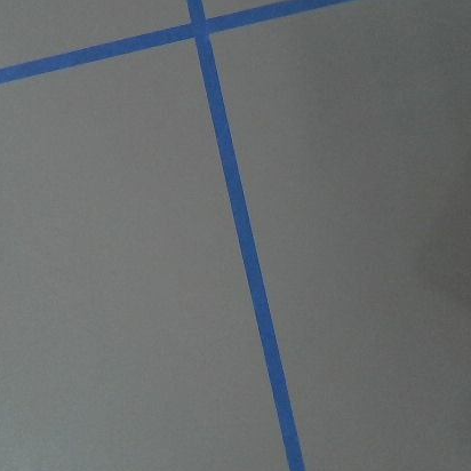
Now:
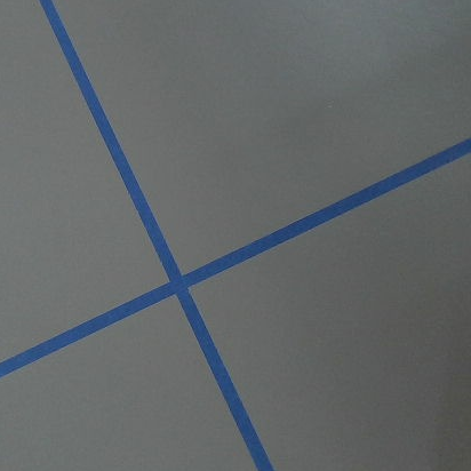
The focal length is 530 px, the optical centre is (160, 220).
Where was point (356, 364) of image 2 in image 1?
[368, 152]
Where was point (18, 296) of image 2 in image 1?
[15, 3]
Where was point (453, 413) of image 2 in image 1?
[452, 221]
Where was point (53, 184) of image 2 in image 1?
out of view
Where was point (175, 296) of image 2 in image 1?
[193, 40]
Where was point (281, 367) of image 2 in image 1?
[289, 140]
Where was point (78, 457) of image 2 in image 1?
[52, 187]
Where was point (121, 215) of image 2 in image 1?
out of view
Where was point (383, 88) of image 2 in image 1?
out of view
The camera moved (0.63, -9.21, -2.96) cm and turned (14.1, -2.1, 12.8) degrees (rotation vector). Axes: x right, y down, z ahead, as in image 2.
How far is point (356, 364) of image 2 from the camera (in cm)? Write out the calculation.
Match in image 1: (368, 152)
Lens distortion: small
With the camera's turn undone = (368, 152) rotated by (-14.1, 2.1, -12.8) degrees = (382, 235)
Shift in y = 235 − 364 = -129 px
Pixels from centre = 235 − 220 = 15 px
Depth = (focal length × move down − pixels from centre × move ahead) ÷ shift = (530 × (-9.21) − 15 × (-2.96)) ÷ (-129) = (-4881.3 − (-44.4)) ÷ (-129) = -4836.9 ÷ (-129) = 37.5 cm
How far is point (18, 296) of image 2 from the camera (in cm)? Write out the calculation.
Match in image 1: (15, 3)
Lens distortion: small
With the camera's turn undone = (15, 3) rotated by (-14.1, 2.1, -12.8) degrees = (16, 176)
Shift in y = 176 − 296 = -120 px
Pixels from centre = 176 − 220 = -44 px
Depth = (focal length × move down − pixels from centre × move ahead) ÷ shift = (530 × (-9.21) − (-44) × (-2.96)) ÷ (-120) = (-4881.3 − 130.24) ÷ (-120) = -5011.54 ÷ (-120) = 41.8 cm
